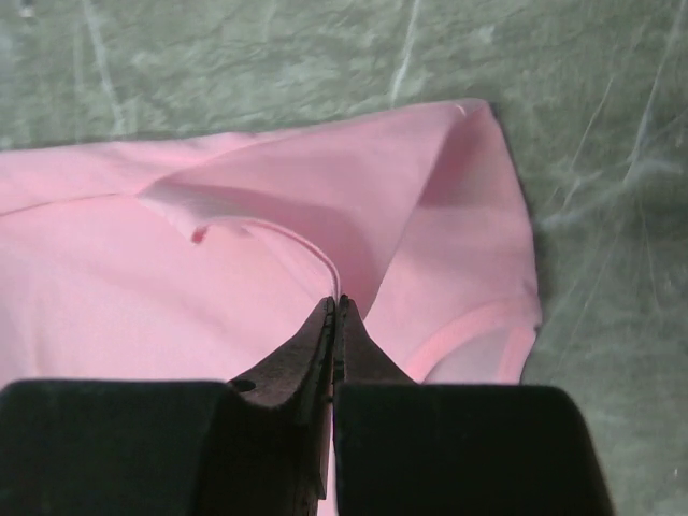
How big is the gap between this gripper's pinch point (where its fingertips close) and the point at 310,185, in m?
0.097

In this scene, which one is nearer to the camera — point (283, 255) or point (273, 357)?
point (273, 357)

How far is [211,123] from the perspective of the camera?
0.807 ft

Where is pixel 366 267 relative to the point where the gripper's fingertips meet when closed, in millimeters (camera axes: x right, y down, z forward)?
(12, -13, 64)

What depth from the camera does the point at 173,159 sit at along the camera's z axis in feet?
0.835

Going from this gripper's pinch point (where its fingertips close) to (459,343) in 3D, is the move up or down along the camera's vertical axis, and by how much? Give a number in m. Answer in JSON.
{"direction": "down", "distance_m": 0.030}

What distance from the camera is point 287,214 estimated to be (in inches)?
8.84

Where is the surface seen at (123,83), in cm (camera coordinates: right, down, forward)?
(-14.0, -10.5, 25.5)

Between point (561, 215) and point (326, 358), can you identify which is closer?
point (326, 358)

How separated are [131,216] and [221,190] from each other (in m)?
0.078

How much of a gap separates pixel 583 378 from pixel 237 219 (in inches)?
8.00

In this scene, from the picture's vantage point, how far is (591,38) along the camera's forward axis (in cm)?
18.9

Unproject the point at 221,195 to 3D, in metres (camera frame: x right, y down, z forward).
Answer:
(-0.074, -0.034, 0.239)

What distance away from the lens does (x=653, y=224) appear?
7.84 inches

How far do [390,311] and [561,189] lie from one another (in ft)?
0.358

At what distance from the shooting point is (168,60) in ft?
0.801

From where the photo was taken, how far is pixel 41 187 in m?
0.282

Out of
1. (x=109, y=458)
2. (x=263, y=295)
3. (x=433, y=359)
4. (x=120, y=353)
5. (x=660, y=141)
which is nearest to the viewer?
(x=109, y=458)

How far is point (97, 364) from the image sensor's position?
315 mm

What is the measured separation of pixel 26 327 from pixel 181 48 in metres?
0.244

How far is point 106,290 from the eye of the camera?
11.58 inches

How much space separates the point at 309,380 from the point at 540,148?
0.176m

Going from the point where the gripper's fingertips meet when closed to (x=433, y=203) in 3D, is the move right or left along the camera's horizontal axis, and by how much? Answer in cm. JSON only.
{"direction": "right", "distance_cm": 4.8}

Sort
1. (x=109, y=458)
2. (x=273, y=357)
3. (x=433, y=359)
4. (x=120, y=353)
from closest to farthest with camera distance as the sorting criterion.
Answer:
(x=109, y=458) < (x=273, y=357) < (x=433, y=359) < (x=120, y=353)

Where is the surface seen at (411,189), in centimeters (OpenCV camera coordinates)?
(2.9, -3.3, 21.2)

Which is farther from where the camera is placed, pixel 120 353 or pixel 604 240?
pixel 120 353

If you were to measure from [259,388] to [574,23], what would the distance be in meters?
0.209
